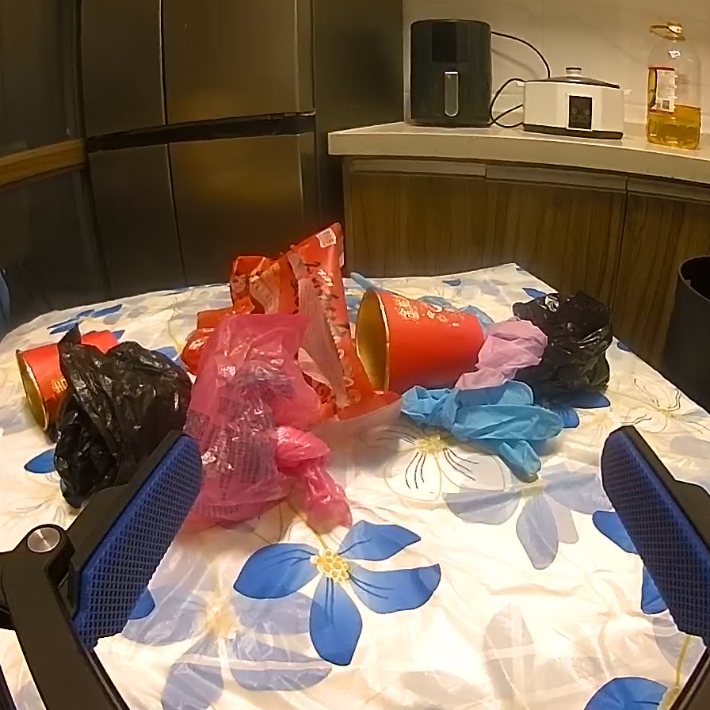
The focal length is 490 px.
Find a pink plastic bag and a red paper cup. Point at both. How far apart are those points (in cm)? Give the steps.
Pink plastic bag: at (253, 403), depth ≈ 24.2 cm
Red paper cup: at (412, 342), depth ≈ 33.7 cm
Difference across the image ≈ 8.8 cm
Depth difference = 33.7 - 24.2 = 9.5 cm
Straight-line distance = √(difference across the image² + depth difference²) = √(8.8² + 9.5²) = 12.9 cm
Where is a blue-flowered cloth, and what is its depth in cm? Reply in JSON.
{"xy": [479, 647], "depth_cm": 18.6}
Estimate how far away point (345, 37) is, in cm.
102.6
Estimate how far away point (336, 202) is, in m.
1.087
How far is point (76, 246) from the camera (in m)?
1.217
